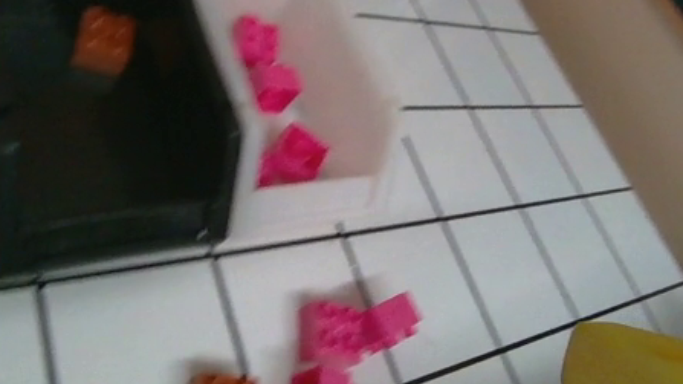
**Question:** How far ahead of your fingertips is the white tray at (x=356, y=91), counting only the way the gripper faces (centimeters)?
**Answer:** 30.1

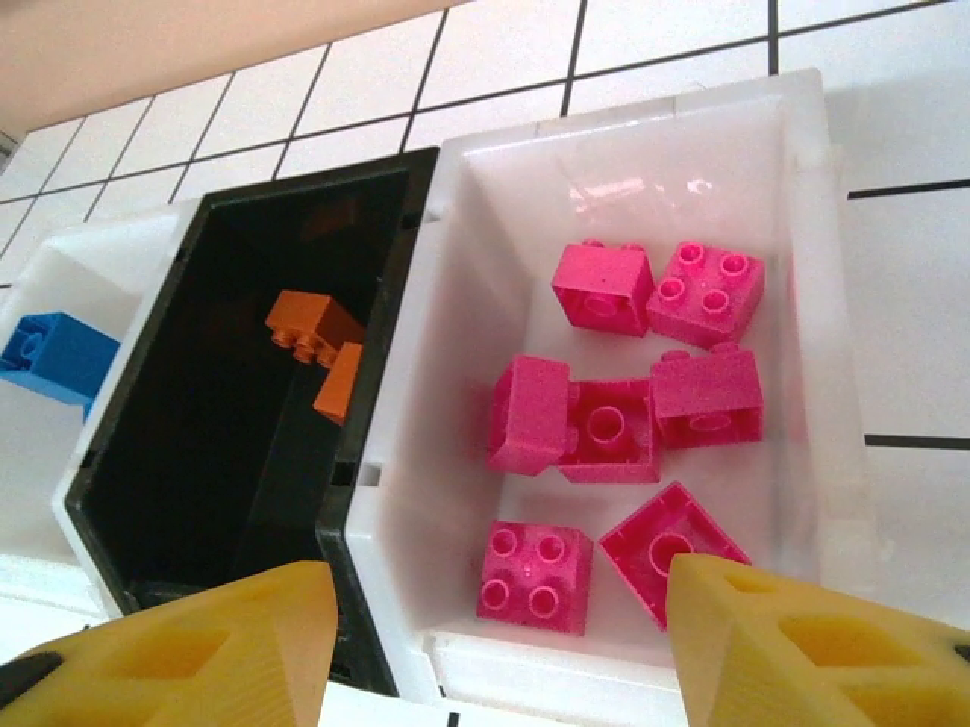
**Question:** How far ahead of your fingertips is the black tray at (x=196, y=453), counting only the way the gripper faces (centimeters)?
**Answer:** 13.7

